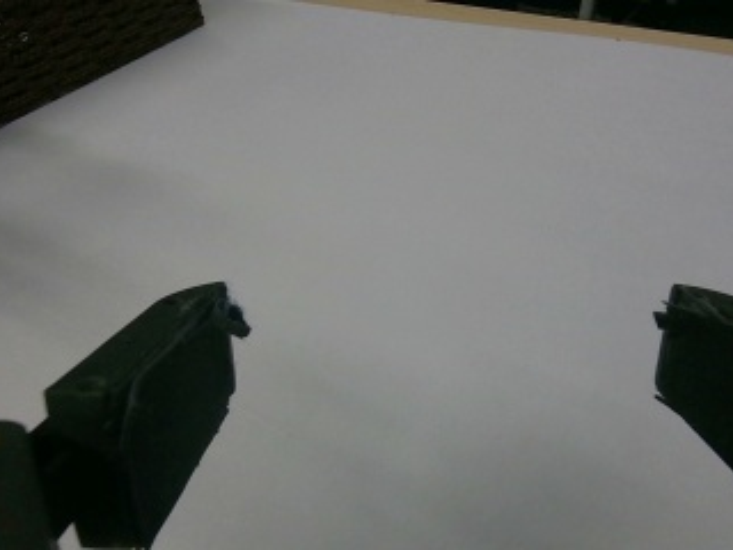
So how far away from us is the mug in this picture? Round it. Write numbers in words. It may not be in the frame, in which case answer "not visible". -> not visible
